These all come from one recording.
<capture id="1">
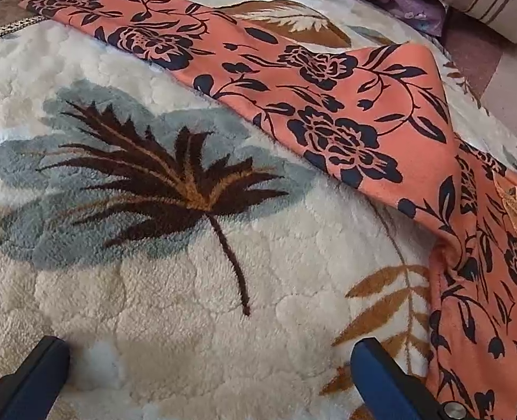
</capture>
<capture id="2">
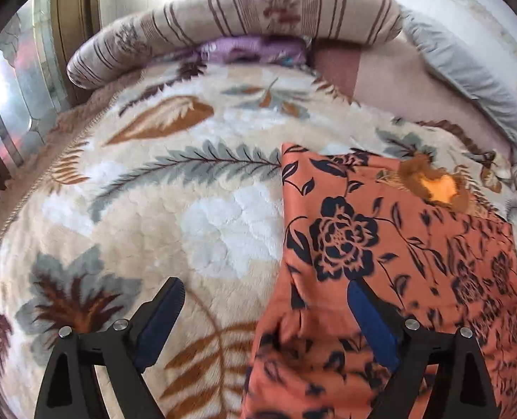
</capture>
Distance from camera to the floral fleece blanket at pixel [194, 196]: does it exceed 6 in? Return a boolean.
True
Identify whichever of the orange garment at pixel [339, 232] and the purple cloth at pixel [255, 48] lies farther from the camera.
purple cloth
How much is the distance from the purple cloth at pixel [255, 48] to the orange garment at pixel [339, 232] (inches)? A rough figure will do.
15
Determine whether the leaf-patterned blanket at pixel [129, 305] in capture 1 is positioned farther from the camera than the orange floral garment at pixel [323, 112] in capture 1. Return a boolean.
False
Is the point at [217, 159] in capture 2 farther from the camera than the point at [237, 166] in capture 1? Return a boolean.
True
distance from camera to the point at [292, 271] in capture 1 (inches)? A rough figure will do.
6
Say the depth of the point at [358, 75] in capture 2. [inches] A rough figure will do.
15
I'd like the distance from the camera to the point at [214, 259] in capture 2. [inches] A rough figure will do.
7
